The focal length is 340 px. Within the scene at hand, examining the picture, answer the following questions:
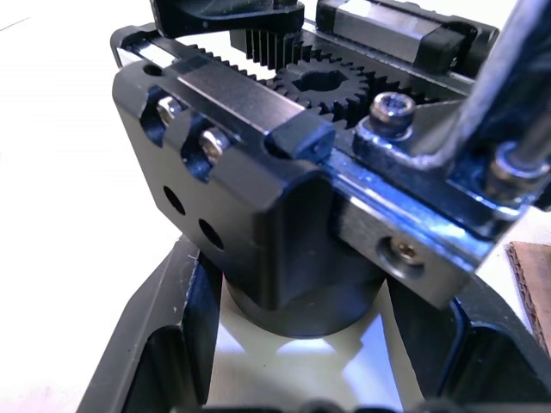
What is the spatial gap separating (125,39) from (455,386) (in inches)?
3.65

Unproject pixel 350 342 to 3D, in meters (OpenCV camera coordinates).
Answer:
(0.020, 0.036, 0.089)

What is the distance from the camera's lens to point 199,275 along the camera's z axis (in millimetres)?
67

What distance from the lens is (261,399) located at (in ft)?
0.27

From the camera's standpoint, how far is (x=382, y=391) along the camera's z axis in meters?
0.08

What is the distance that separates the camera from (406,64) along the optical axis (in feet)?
0.21

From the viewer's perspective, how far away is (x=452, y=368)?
0.204 feet

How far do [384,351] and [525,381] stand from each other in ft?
0.13

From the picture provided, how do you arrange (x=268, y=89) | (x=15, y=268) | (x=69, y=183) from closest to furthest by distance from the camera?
(x=268, y=89) < (x=15, y=268) < (x=69, y=183)

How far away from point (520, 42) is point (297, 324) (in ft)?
0.21

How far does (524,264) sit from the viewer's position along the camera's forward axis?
3.95 inches

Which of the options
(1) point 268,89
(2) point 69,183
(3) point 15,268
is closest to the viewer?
(1) point 268,89

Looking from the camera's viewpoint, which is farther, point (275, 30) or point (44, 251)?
point (44, 251)

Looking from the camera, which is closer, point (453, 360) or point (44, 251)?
point (453, 360)

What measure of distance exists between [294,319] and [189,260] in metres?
0.03

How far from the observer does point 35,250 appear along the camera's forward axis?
0.11m

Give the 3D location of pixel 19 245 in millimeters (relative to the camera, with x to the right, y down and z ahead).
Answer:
(-80, 13, 106)

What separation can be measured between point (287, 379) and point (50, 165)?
116 millimetres

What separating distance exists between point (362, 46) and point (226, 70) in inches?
1.21

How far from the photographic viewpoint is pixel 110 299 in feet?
0.32

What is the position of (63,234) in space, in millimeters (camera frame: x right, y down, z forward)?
(-68, 9, 110)

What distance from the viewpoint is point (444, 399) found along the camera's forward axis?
6.4 centimetres

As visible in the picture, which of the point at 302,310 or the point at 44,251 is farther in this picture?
the point at 44,251
